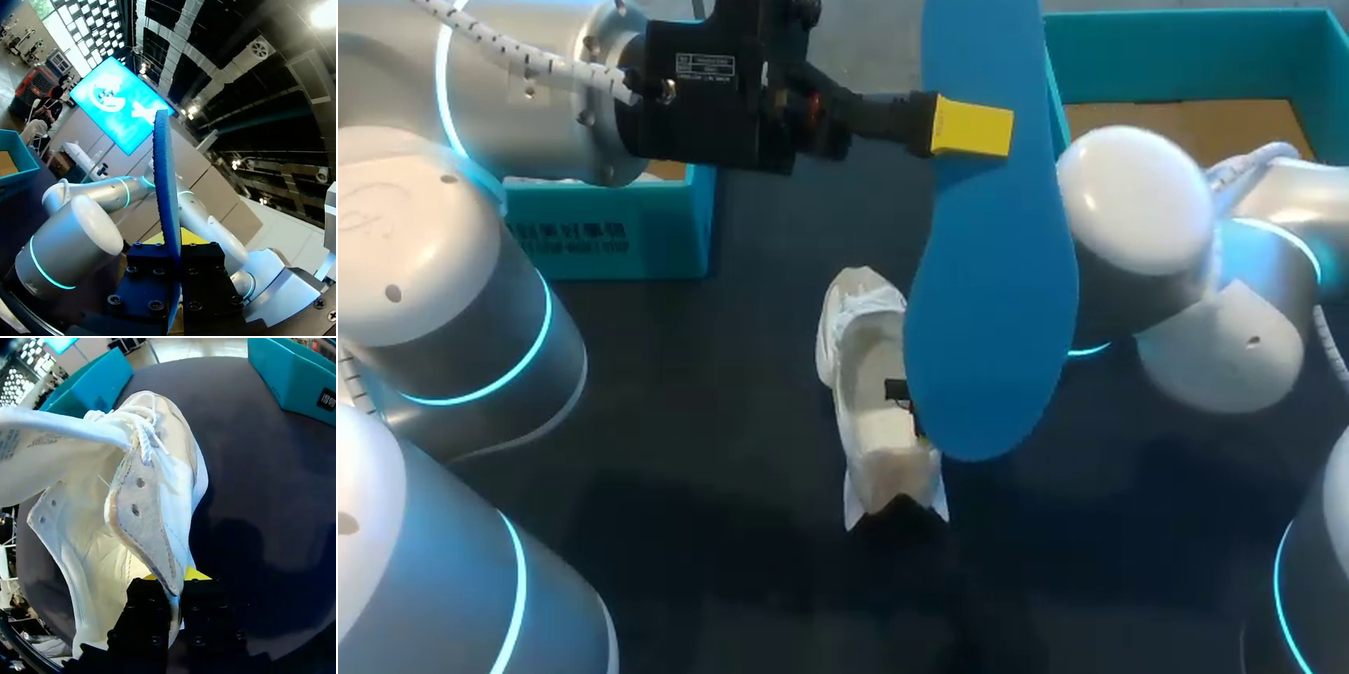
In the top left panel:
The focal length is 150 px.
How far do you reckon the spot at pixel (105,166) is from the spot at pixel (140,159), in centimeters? Going straight from the spot at pixel (105,166) to the spot at pixel (140,159) covers 57.4 cm.
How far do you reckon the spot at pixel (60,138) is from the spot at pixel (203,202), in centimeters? Going straight from the spot at pixel (60,138) to the spot at pixel (203,202) covers 251.4 cm.
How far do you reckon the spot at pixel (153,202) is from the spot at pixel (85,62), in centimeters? Going straight from the spot at pixel (153,202) to the spot at pixel (85,62) covers 655.4 cm.
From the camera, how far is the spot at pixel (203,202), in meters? The spot at pixel (203,202) appears at a camera distance of 2.147 m.
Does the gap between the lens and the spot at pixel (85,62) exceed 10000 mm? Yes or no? no
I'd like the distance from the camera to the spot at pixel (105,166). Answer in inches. The spot at pixel (105,166) is at a depth of 66.1 in.
